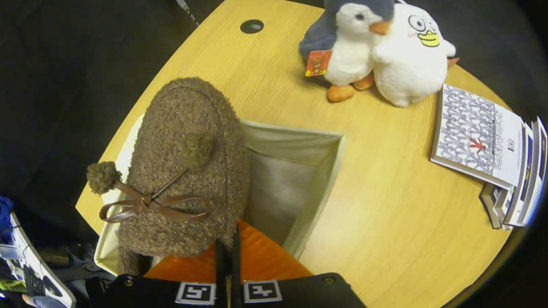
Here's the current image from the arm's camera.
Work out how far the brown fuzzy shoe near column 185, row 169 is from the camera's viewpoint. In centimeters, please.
11.7 cm
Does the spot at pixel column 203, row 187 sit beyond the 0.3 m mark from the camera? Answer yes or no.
no
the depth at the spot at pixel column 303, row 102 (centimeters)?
38.6 cm
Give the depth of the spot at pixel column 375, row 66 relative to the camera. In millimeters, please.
300 mm
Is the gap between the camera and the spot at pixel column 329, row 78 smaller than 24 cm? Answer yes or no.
no
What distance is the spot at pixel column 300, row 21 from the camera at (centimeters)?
44.1 cm
